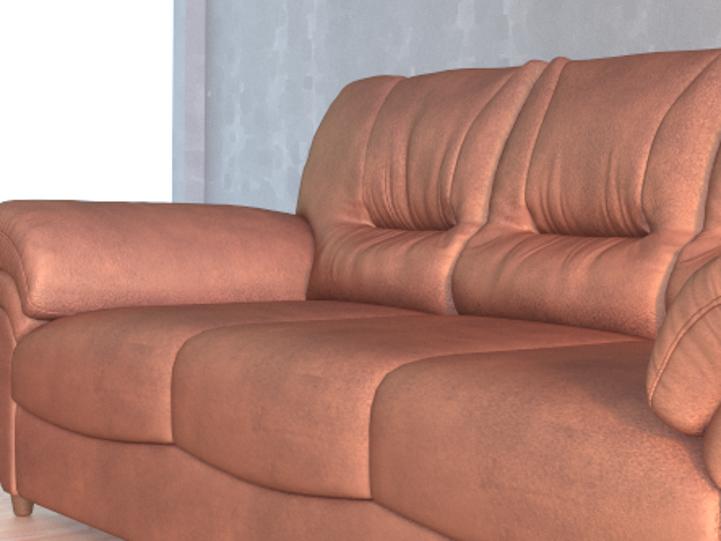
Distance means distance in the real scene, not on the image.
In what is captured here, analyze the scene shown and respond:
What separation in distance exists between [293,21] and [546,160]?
272 centimetres

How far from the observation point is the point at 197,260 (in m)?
3.11

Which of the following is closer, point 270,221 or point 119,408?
point 119,408

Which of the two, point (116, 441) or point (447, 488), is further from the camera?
point (116, 441)

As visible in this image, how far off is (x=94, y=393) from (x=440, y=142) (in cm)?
88

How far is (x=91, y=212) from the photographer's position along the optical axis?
3061 mm

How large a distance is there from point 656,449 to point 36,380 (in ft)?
5.18

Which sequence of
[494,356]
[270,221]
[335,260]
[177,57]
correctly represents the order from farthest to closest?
[177,57], [270,221], [335,260], [494,356]

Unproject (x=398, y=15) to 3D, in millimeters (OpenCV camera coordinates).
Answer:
(128, -844, 4779)

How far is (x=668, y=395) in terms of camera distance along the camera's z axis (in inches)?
61.2

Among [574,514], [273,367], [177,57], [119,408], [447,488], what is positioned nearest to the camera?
[574,514]

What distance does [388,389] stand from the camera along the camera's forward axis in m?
1.99

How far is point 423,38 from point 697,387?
328 centimetres

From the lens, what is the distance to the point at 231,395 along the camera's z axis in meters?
2.27

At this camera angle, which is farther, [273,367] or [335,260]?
[335,260]

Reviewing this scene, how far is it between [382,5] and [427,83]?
1719 mm

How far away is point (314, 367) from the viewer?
2.14 metres

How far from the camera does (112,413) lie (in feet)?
8.54

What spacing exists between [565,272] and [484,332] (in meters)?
0.27

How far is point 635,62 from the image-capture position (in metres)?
2.70

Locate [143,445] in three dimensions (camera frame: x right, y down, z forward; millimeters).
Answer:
(-378, 308, 2569)

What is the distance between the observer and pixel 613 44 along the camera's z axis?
3994 mm

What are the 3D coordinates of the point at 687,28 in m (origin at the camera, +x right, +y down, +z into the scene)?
(0.87, -0.64, 3.77)
